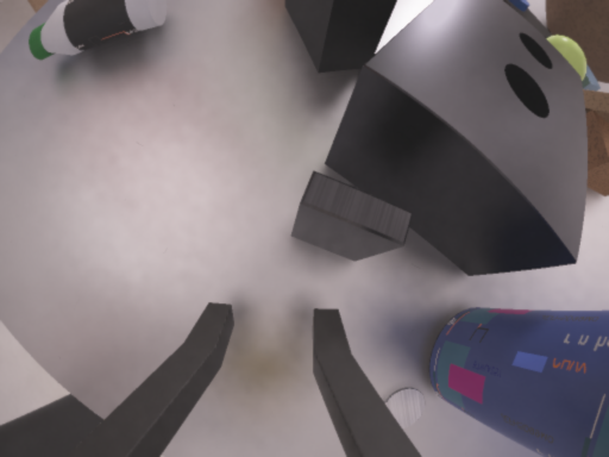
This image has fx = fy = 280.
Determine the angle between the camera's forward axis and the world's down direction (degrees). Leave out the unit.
13
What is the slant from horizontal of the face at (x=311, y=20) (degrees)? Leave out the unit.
90
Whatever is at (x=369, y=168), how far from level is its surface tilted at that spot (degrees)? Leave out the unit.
90
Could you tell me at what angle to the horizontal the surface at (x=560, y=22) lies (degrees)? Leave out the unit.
56
